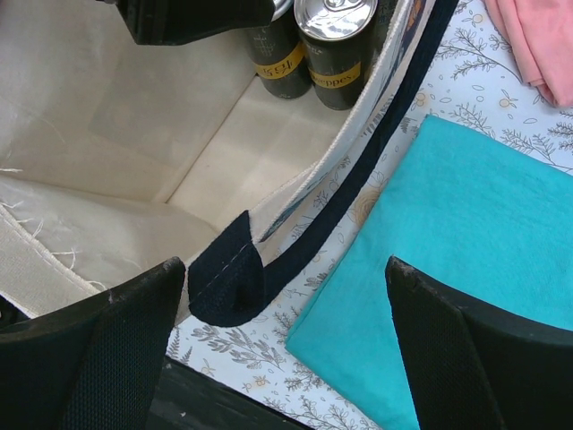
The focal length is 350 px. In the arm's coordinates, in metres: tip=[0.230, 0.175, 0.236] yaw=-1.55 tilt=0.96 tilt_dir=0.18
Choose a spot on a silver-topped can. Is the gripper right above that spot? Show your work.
Silver-topped can: at (335, 27)
Where the gripper would land: (332, 252)
Error right in the picture ≈ 0.017 m
Error up in the picture ≈ 0.149 m
Picture right, in the arm's axes = (cos(yaw), sin(yaw)) = (cos(-1.55), sin(-1.55)) = (0.021, -1.000)
Picture up, in the arm's axes = (-sin(yaw), cos(yaw)) = (1.000, 0.021)
Move = error right * picture right + error up * picture up = 0.017 * (0.021, -1.000) + 0.149 * (1.000, 0.021) = (0.149, -0.014) m
Target = tip + move = (0.230, 0.175) + (0.149, -0.014) = (0.379, 0.161) m
Distance to move = sqrt(0.149^2 + (-0.014)^2) = 0.150 m
Lined up (within 0.02 m)? 0.150 >= 0.02, so no
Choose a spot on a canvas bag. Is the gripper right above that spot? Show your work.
Canvas bag: at (116, 127)
Where the gripper would land: (332, 252)
Error right in the picture ≈ -0.150 m
Error up in the picture ≈ 0.096 m
Picture right, in the arm's axes = (cos(yaw), sin(yaw)) = (cos(-1.55), sin(-1.55)) = (0.021, -1.000)
Picture up, in the arm's axes = (-sin(yaw), cos(yaw)) = (1.000, 0.021)
Move = error right * picture right + error up * picture up = -0.150 * (0.021, -1.000) + 0.096 * (1.000, 0.021) = (0.093, 0.152) m
Target = tip + move = (0.230, 0.175) + (0.093, 0.152) = (0.323, 0.327) m
Distance to move = sqrt(0.093^2 + 0.152^2) = 0.178 m
Lined up (within 0.02 m)? 0.178 >= 0.02, so no
